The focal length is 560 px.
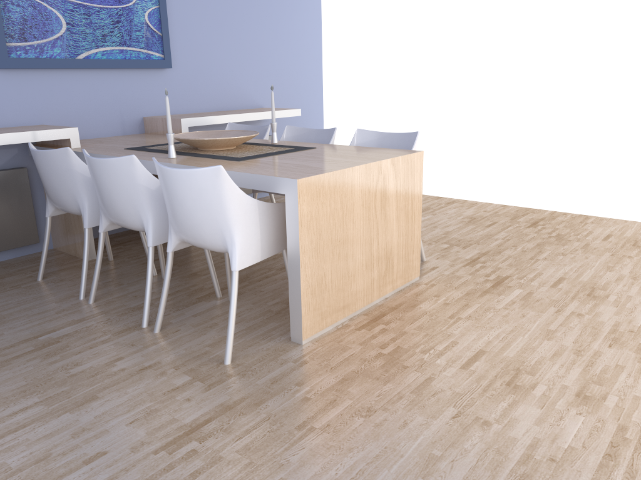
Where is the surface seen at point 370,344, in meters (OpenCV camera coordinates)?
(0.21, 0.45, 2.37)

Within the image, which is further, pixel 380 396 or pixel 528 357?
pixel 528 357

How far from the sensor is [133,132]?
4.18m

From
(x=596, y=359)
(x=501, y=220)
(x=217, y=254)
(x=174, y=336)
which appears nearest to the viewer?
(x=596, y=359)

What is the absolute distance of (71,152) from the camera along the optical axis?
279cm

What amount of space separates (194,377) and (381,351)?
0.76 m

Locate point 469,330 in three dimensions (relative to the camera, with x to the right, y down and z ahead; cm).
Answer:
(67, 41, 248)

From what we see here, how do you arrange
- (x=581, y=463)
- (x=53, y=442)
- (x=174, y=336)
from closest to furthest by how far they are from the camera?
1. (x=581, y=463)
2. (x=53, y=442)
3. (x=174, y=336)

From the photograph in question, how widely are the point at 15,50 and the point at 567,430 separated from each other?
3581 mm

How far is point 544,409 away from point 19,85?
348cm

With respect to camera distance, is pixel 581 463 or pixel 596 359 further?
pixel 596 359

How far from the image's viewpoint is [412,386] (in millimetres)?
2042

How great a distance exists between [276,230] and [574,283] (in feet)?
5.62

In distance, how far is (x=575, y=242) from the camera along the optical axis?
3.73 m

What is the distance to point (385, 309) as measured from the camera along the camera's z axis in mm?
2728

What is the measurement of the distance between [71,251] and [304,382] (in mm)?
2313

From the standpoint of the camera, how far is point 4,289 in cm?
310

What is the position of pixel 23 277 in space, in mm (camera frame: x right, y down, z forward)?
(-1754, 224, 3278)

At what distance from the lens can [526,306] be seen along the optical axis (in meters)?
2.72

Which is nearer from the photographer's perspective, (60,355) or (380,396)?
(380,396)

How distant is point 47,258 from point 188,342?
5.69 feet

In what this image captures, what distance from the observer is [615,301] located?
9.04 feet

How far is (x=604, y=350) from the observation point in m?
2.28
